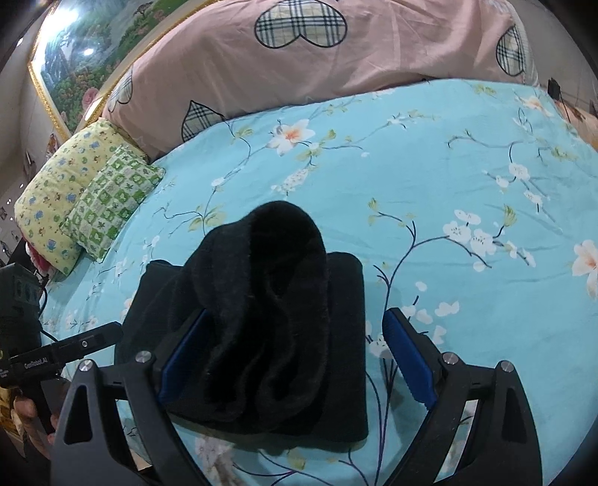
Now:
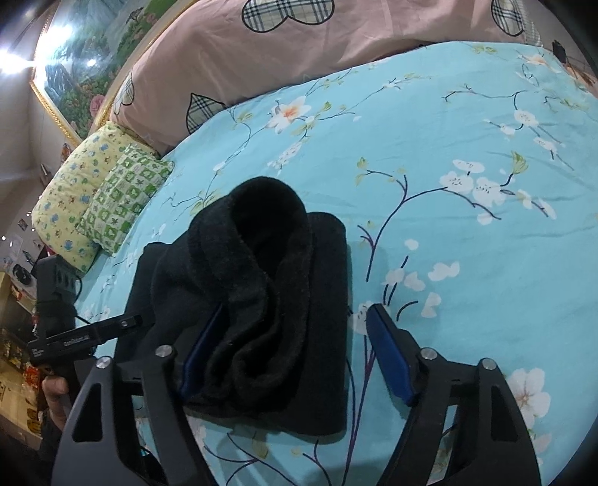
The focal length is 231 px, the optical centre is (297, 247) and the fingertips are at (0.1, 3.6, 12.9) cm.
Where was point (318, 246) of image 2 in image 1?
[337, 277]
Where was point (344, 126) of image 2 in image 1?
[351, 160]
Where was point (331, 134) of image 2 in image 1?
[339, 166]
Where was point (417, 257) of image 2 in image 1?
[425, 296]
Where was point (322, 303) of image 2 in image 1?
[344, 329]
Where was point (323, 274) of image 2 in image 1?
[344, 304]
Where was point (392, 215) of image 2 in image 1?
[404, 259]
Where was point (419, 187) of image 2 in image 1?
[426, 234]
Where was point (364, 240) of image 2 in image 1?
[381, 279]
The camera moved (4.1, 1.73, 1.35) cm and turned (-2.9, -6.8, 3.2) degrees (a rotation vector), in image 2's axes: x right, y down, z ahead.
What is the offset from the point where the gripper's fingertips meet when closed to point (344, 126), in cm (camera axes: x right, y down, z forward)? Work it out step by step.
Match in image 1: (351, 160)
Lens distortion: large, but it has little effect on this depth
With the camera's turn undone = (351, 160) rotated by (2.9, 6.8, -3.2) degrees = (377, 139)
Shift in x = 377 - 344 = 33 px
Pixels from centre = 377 - 297 = 80 px
Depth = (focal length * move right - pixels from centre * move ahead) / shift = (231 * 4.1 - 80 * 1.35) / 33 = (947.1 - 108) / 33 = 839.1 / 33 = 25.4 cm
Right of the camera ≈ 5.8 cm
Down from the camera ≈ -14.9 cm
From the fingertips = (right, down, depth) - fingertips = (5.8, -14.9, 25.4) - (0.1, 3.6, 12.9) = (5.7, -18.5, 12.5) cm
Between the fingers? no
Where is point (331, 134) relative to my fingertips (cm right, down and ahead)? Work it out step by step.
Match in image 1: (339, 166)
Lens distortion: small
With the camera's turn undone = (339, 166) rotated by (2.9, 6.8, -3.2) degrees = (364, 147)
Shift in x = 364 - 331 = 33 px
Pixels from centre = 364 - 297 = 67 px
Depth = (focal length * move right - pixels from centre * move ahead) / shift = (231 * 4.1 - 67 * 1.35) / 33 = (947.1 - 90.45) / 33 = 856.65 / 33 = 26.0 cm
Right of the camera ≈ 4.3 cm
Down from the camera ≈ -14.1 cm
From the fingertips = (right, down, depth) - fingertips = (4.3, -14.1, 26.0) - (0.1, 3.6, 12.9) = (4.2, -17.7, 13.1) cm
Between the fingers? no
